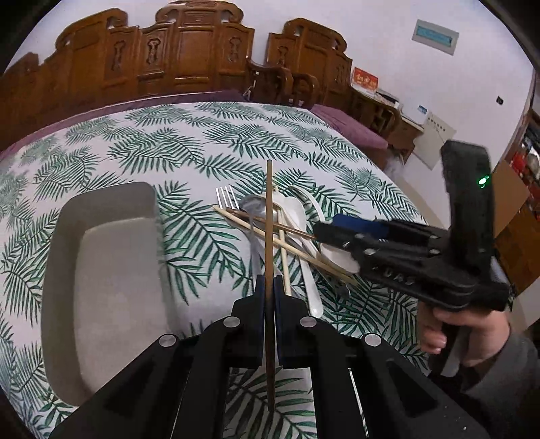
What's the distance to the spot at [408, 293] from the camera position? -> Its depth is about 10 centimetres.
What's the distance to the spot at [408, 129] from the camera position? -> Its depth is about 121 centimetres.
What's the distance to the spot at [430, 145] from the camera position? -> Its depth is about 124 centimetres.
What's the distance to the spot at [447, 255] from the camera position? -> Its depth is about 11 centimetres.
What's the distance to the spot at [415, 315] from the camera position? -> Its depth is about 22 centimetres.
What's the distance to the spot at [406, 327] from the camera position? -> Its depth is about 20 centimetres.
